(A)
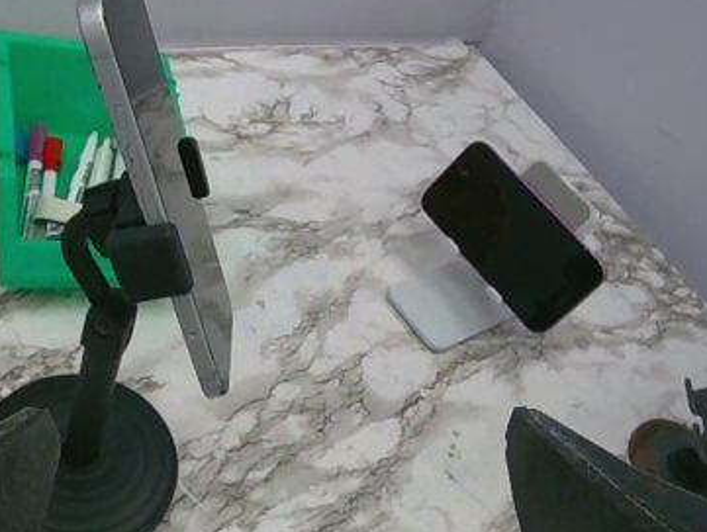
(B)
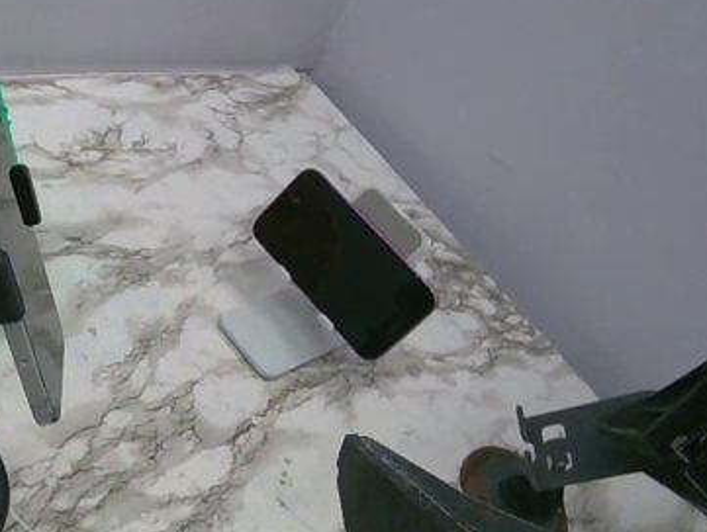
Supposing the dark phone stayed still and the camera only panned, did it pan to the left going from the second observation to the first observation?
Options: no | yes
yes
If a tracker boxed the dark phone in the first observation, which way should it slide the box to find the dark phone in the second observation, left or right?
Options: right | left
left
